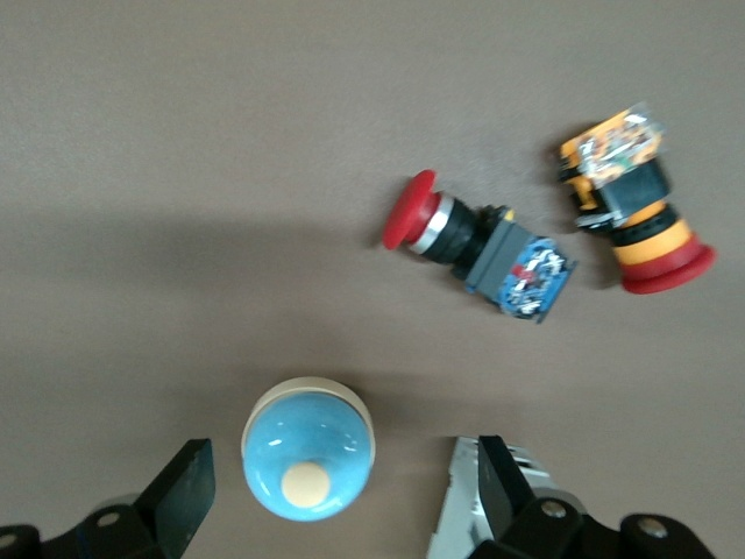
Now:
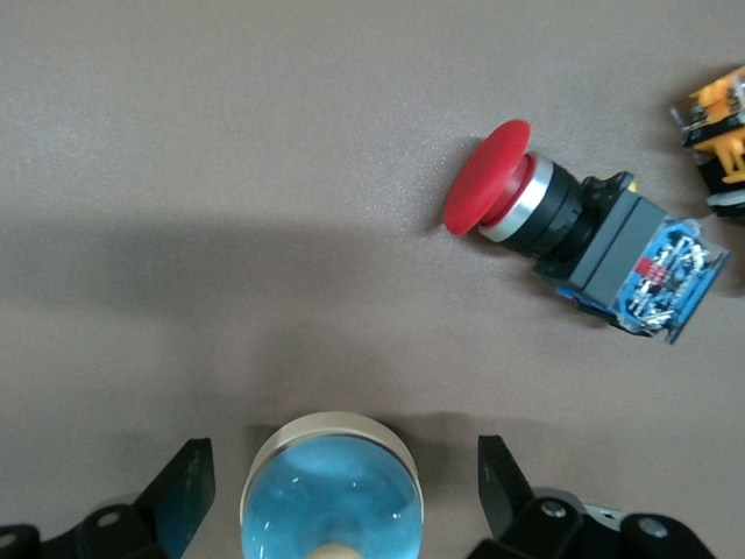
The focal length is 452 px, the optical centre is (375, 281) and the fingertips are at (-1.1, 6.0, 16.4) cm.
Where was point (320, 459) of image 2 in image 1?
[299, 410]
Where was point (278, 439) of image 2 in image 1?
[270, 395]
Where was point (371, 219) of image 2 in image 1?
[333, 236]
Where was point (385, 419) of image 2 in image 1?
[348, 380]
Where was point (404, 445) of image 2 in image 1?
[360, 400]
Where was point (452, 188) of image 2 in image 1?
[389, 214]
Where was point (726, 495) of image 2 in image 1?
[600, 435]
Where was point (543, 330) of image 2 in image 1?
[459, 315]
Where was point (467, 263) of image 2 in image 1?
[402, 268]
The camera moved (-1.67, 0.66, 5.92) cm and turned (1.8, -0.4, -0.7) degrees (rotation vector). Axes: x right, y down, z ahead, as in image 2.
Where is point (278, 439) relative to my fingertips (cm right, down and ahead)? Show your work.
In image 1: (270, 395)
Lens distortion: small
With the camera's turn undone = (270, 395) rotated by (-1.8, 0.4, 0.7) degrees = (271, 409)
Disparity in y = 409 − 439 = -30 px
Pixels from centre = 409 − 281 = 128 px
Depth = (focal length × move down − pixels from centre × move ahead) ÷ disparity = (452 × 0.66 − 128 × 5.92) ÷ (-30) = (298.32 − 757.76) ÷ (-30) = -459.44 ÷ (-30) = 15.3 cm
Right of the camera = (x − centre x) × depth ÷ focal length = (278 − 375) × 15.3 ÷ 452 = -3.3 cm
Down from the camera = (y − centre y) × depth ÷ focal length = (439 − 281) × 15.3 ÷ 452 = 5.3 cm
From the fingertips = (right, down, depth) − fingertips = (-3.3, 5.3, 15.3) − (-1.1, 6.0, 16.4) = (-2.2, -0.7, -1.1) cm
Between the fingers? maybe
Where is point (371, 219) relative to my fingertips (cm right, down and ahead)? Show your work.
In image 1: (333, 236)
Lens distortion: small
With the camera's turn undone = (333, 236) rotated by (-1.8, 0.4, 0.7) degrees = (337, 250)
Disparity in x = 337 − 371 = -34 px
Pixels from centre = 337 − 375 = -38 px
Depth = (focal length × move right − pixels from centre × move ahead) ÷ disparity = (452 × (-1.67) − (-38) × 5.92) ÷ (-34) = (-754.84 − (-224.96)) ÷ (-34) = -529.88 ÷ (-34) = 15.6 cm
Right of the camera = (x − centre x) × depth ÷ focal length = (371 − 375) × 15.6 ÷ 452 = -0.1 cm
Down from the camera = (y − centre y) × depth ÷ focal length = (219 − 281) × 15.6 ÷ 452 = -2.1 cm
From the fingertips = (right, down, depth) − fingertips = (-0.1, -2.1, 15.6) − (-1.1, 6.0, 16.4) = (1.0, -8.1, -0.8) cm
Between the fingers? no
